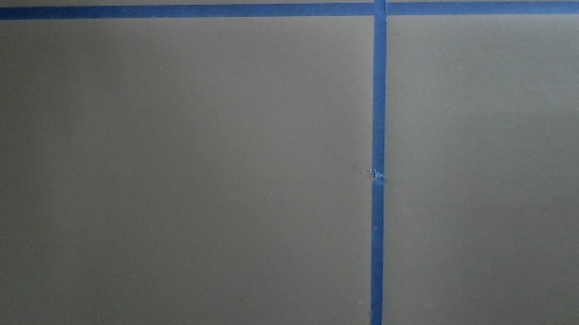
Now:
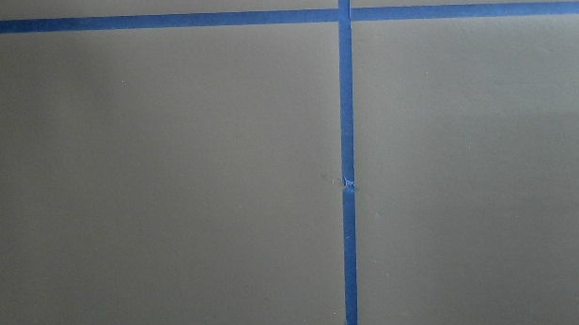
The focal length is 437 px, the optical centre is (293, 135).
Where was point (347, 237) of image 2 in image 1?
[374, 228]
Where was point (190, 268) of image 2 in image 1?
[220, 252]
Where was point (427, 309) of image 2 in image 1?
[451, 302]
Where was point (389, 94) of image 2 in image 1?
[422, 89]
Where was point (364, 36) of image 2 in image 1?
[399, 30]
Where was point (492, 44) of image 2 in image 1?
[528, 42]
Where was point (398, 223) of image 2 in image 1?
[425, 216]
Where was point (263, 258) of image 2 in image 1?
[292, 246]
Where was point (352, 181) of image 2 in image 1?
[382, 174]
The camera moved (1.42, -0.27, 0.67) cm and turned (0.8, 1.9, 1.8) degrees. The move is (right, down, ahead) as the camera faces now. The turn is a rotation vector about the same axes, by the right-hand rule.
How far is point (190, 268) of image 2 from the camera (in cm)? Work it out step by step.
Same point in image 1: (220, 252)
Lens distortion: small
Corrected for the turn = (220, 252) rotated by (-0.8, -1.9, -1.8) degrees = (209, 262)
Parallax in x = 209 - 190 = 19 px
Pixels from centre = 209 - 293 = -84 px
Depth = (focal length × move right - pixels from centre × move ahead) / parallax = (437 × 1.42 - (-84) × 0.67) / 19 = (620.54 - (-56.28)) / 19 = 676.82 / 19 = 35.6 cm
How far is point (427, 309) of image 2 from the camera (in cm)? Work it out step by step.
Same point in image 1: (451, 302)
Lens distortion: small
Corrected for the turn = (451, 302) rotated by (-0.8, -1.9, -1.8) degrees = (441, 302)
Parallax in x = 441 - 427 = 14 px
Pixels from centre = 441 - 293 = 148 px
Depth = (focal length × move right - pixels from centre × move ahead) / parallax = (437 × 1.42 - 148 × 0.67) / 14 = (620.54 - 99.16) / 14 = 521.38 / 14 = 37.2 cm
